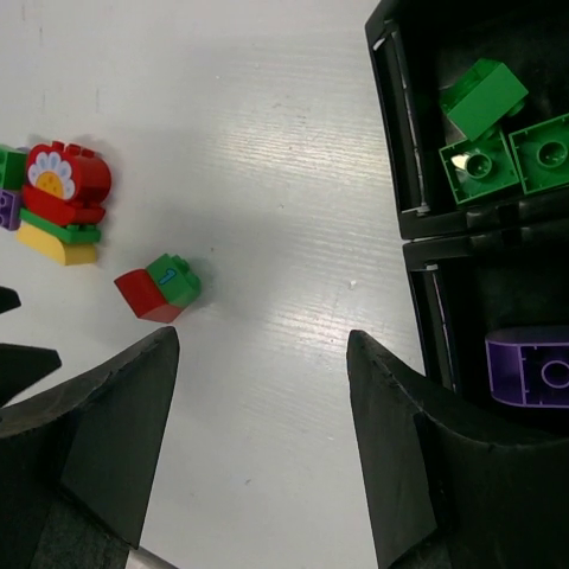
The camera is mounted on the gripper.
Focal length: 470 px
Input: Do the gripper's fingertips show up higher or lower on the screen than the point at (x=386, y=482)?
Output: The gripper's fingertips are higher in the camera image.
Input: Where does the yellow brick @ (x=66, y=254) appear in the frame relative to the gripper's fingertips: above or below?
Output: The yellow brick @ (x=66, y=254) appears above the gripper's fingertips in the frame.
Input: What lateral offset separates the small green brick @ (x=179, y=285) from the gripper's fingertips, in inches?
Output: About 2.5 inches left.
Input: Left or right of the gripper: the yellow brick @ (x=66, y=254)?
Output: Left, that's it.
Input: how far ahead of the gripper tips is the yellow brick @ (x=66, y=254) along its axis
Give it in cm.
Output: Approx. 17.1 centimetres.
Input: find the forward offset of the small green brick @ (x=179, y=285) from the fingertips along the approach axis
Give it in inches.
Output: The small green brick @ (x=179, y=285): 4.9 inches.
